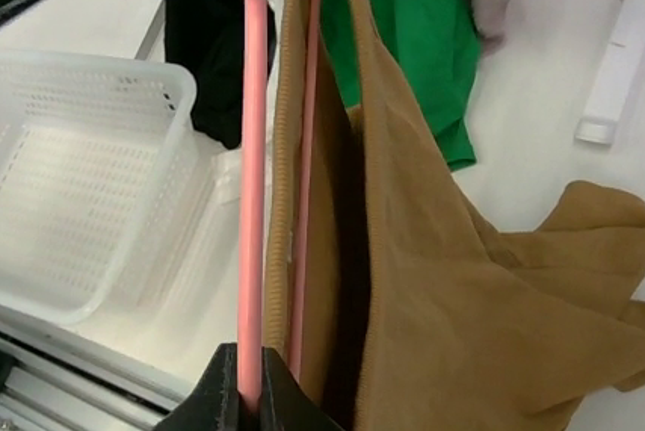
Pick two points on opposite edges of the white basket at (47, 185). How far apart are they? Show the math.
True span ~ 26.3 cm
Edge pixels: (0, 303), (94, 56)
Apparent span = sqrt((94 - 0)**2 + (303 - 56)**2) = 264 px
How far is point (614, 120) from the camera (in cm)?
48.5
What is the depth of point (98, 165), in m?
0.687
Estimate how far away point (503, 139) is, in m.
0.534
